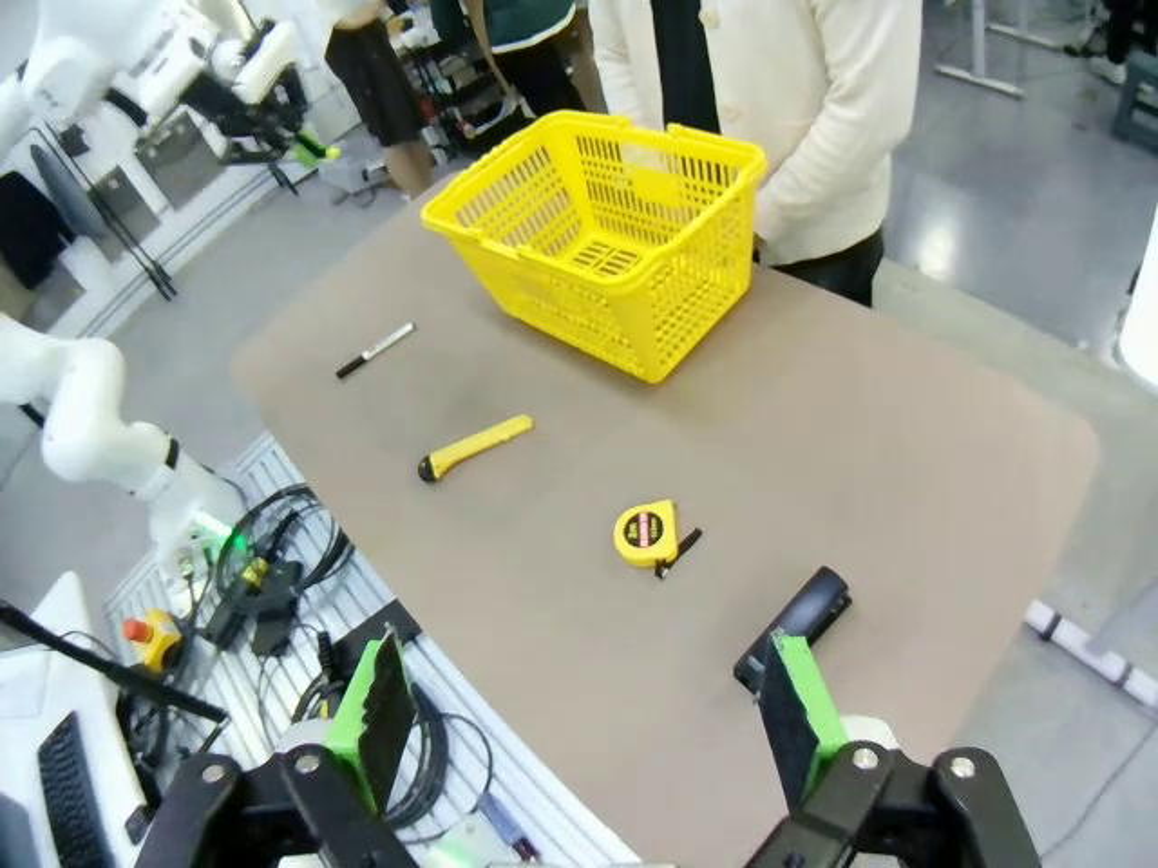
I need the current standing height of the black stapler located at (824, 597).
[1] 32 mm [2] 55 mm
2
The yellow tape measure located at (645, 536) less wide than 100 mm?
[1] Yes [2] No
1
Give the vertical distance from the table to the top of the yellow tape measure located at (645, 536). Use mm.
23 mm
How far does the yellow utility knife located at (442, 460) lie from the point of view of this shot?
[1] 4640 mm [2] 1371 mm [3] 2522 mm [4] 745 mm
4
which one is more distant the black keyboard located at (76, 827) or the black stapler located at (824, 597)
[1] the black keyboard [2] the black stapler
1
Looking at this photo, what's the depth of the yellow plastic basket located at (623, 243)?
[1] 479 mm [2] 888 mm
2
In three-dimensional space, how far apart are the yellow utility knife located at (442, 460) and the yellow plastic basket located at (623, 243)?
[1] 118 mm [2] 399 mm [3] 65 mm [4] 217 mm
2
